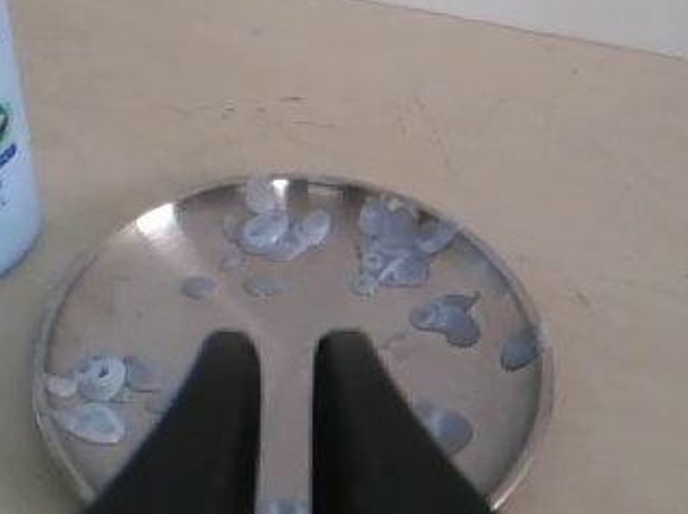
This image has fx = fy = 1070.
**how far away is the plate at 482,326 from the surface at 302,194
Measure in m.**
0.11 m

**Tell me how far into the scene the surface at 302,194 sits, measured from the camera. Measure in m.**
0.51 m

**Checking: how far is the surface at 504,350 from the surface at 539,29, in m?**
0.27 m

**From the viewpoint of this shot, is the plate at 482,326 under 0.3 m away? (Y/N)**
N

